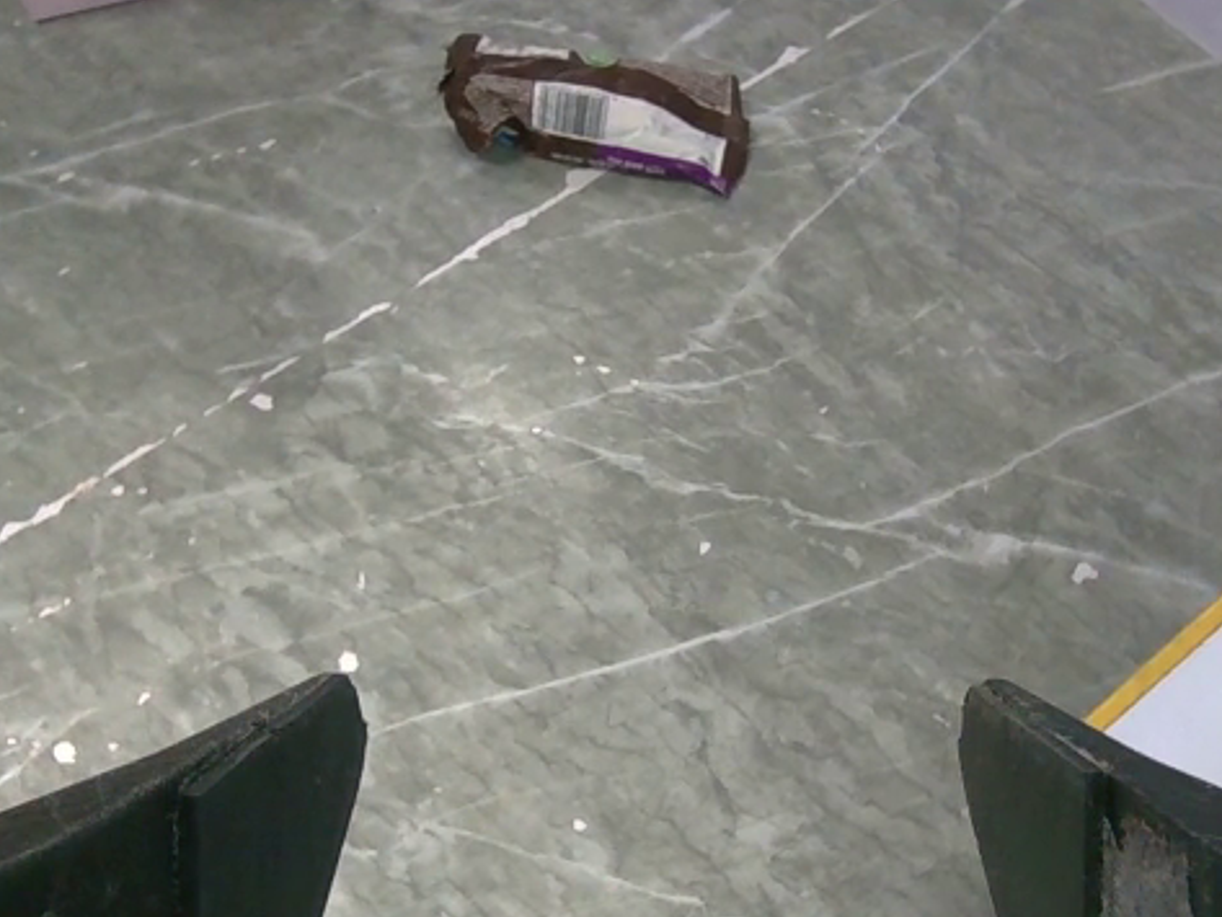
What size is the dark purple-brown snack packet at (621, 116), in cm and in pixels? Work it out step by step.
Actual size ≈ 13.1 cm
Opposite edges: (440, 84), (748, 139)
Size in pixels = √((748 − 440)² + (139 − 84)²) = 313 px
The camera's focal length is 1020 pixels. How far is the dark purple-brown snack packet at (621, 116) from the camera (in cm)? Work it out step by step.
Depth = focal length × actual size ÷ size in pixels = 1020 × 13.1 ÷ 313 = 42.7 cm
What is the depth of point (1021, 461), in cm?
39.3
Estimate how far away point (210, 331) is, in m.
0.396
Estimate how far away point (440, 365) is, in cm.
39.5
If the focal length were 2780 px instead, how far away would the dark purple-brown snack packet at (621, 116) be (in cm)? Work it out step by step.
Depth = focal length × actual size ÷ size in pixels = 2780 × 13.1 ÷ 313 = 116.4 cm
